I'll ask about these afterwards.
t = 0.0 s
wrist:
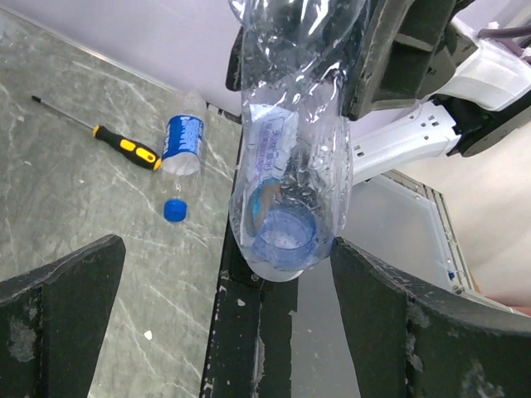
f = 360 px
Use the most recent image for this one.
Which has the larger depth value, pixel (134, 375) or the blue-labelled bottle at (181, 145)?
The blue-labelled bottle at (181, 145).
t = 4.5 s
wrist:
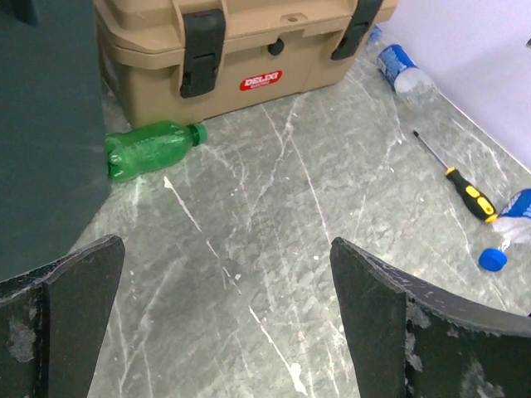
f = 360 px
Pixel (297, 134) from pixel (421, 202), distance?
227 millimetres.
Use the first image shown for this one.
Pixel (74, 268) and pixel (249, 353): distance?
388 millimetres.
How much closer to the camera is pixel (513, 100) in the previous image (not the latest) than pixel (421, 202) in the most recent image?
165 millimetres.
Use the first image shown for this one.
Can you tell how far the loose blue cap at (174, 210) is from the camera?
471 millimetres.
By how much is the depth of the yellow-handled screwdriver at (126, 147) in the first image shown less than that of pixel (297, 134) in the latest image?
109 millimetres.
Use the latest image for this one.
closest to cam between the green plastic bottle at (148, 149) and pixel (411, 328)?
Pixel (411, 328).
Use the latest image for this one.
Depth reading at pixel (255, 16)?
432 millimetres.
